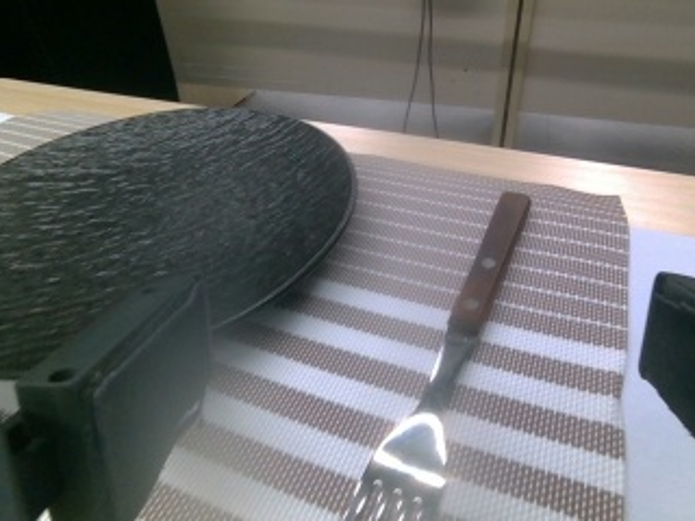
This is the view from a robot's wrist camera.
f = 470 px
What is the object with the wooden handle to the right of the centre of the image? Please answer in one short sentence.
It is a fork.

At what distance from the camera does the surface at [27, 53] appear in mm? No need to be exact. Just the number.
893

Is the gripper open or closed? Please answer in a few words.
The gripper is open.

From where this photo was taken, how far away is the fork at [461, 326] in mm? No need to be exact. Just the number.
181

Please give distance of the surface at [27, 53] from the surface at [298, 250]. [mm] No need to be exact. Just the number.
960

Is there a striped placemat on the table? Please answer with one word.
Yes

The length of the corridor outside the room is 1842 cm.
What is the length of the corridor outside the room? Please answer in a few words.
1842 cm

